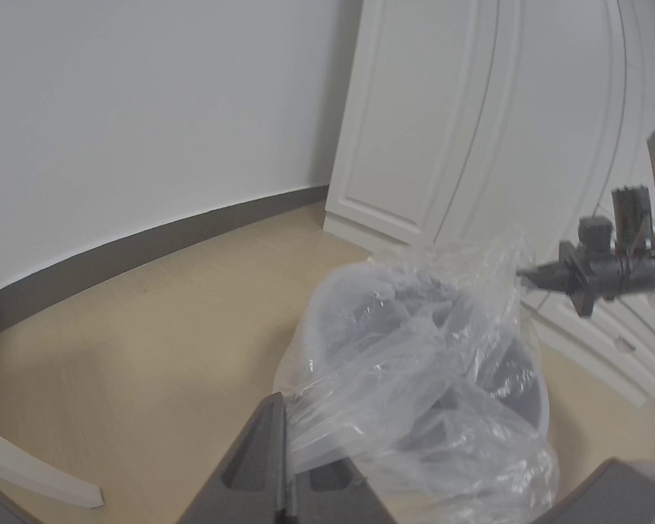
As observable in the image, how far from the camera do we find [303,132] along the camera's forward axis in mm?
899

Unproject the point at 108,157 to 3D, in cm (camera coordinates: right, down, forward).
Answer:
(-44.8, -23.4, 34.7)

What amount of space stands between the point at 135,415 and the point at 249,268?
17.47 inches

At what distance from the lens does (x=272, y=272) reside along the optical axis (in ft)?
2.06

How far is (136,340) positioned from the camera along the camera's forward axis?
1.106ft

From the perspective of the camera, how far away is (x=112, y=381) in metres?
0.26

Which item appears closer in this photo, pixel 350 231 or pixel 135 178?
pixel 135 178

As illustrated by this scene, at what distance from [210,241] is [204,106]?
39.9cm

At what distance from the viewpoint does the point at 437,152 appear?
636mm

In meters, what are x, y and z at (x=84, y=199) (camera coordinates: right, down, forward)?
(-0.498, -0.146, 0.331)

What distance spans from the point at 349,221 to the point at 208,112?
577 mm

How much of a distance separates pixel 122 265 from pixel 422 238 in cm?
86.4

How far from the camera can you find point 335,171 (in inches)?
31.89

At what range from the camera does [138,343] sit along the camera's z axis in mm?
334

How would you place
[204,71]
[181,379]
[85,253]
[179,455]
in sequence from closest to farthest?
[179,455], [181,379], [85,253], [204,71]

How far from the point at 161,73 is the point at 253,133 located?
34.5 centimetres

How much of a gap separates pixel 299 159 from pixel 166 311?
79.0 centimetres

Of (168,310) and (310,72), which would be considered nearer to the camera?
(168,310)

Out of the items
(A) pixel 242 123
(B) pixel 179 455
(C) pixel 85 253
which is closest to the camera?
(B) pixel 179 455

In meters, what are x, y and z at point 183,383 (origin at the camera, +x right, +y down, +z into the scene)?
(-0.227, 0.196, 0.307)

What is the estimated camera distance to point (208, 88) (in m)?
0.48

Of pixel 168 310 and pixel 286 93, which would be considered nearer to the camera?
pixel 168 310

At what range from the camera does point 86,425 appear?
183 mm
